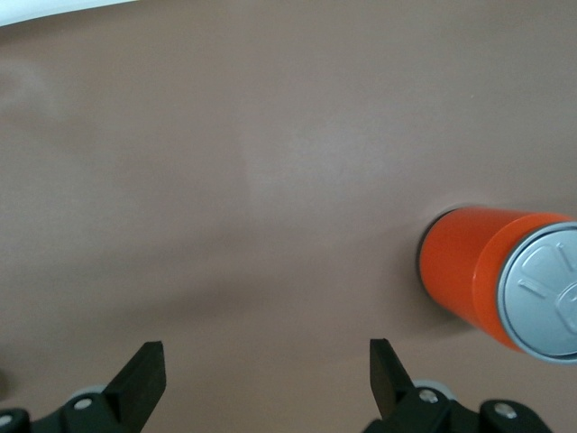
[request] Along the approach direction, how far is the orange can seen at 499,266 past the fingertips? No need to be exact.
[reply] About 9 inches.
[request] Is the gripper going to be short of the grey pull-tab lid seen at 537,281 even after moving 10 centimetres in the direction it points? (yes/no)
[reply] yes
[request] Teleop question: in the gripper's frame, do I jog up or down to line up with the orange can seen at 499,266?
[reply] It's down.
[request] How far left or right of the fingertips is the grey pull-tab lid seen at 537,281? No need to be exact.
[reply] Around 11 inches right.
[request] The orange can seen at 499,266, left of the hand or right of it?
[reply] That's right.
